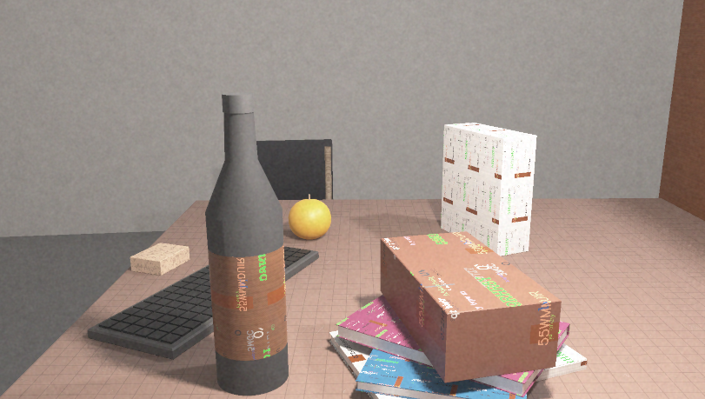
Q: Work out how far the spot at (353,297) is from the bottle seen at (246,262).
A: That's roughly 0.298 m.
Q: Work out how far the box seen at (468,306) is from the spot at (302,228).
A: That's roughly 0.542 m.
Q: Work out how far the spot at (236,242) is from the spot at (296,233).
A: That's roughly 0.505 m.
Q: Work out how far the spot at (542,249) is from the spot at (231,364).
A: That's roughly 0.622 m.
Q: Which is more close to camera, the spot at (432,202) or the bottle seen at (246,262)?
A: The bottle seen at (246,262).
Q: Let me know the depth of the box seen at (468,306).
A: It's roughly 0.565 m from the lens.
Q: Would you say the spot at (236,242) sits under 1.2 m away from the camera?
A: Yes
